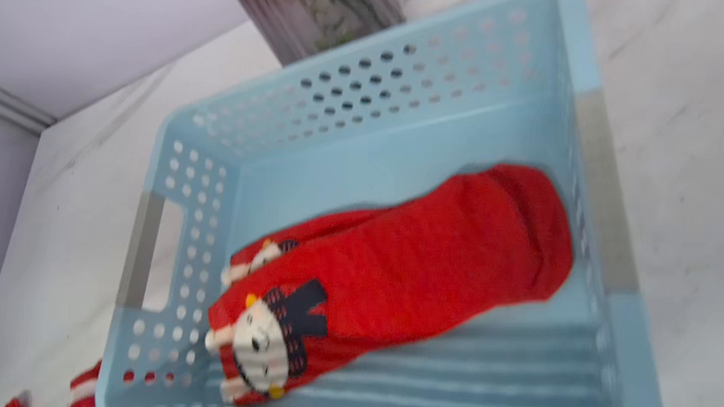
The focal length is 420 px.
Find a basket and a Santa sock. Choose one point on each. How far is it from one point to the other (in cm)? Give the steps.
Basket: at (469, 89), depth ≈ 27.9 cm
Santa sock: at (469, 250), depth ≈ 25.5 cm
Offset in the image plane ≈ 9.8 cm
Depth offset = 27.9 - 25.5 = 2.4 cm
Straight-line distance = sqrt(offset in the image plane^2 + depth offset^2) = sqrt(9.8^2 + 2.4^2) = 10.1 cm
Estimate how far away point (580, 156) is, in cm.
18.4
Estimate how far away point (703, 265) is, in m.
0.209
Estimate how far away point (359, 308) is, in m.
0.275
